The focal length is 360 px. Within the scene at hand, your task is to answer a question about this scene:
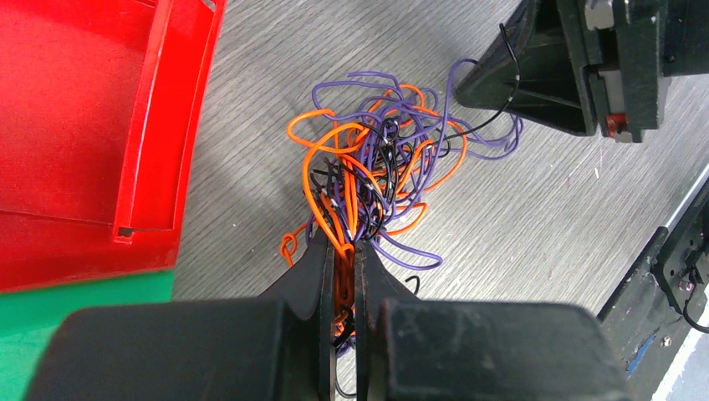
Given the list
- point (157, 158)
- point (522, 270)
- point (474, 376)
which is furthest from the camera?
point (522, 270)

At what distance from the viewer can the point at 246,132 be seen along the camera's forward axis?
18.0cm

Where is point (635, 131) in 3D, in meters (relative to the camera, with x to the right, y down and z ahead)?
(0.119, -0.029, 0.151)

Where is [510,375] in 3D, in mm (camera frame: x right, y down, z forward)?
(15, 16, 34)

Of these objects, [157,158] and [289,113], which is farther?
[289,113]

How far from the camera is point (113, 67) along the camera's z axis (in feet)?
0.508

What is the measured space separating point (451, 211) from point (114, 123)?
190 millimetres

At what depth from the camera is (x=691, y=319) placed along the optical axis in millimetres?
347

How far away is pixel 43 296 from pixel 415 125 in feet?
0.571

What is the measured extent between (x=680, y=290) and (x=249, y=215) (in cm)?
39.7

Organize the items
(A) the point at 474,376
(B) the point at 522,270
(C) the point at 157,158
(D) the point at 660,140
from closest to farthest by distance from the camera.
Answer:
(A) the point at 474,376
(C) the point at 157,158
(B) the point at 522,270
(D) the point at 660,140

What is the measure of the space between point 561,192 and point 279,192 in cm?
21.7

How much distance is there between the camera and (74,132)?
150 mm

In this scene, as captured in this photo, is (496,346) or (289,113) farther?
(289,113)

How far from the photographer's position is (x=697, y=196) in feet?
1.168

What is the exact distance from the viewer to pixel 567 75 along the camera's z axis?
0.546 feet

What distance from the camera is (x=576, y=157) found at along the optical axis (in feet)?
0.925

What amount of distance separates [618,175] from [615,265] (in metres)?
0.077

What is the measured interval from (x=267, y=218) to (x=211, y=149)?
43mm

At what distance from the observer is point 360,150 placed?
16.7 centimetres

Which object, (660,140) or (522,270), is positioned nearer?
(522,270)

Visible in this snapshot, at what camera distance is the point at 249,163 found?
18.1 centimetres

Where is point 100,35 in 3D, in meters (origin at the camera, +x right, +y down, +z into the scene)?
(-0.108, -0.071, 0.152)
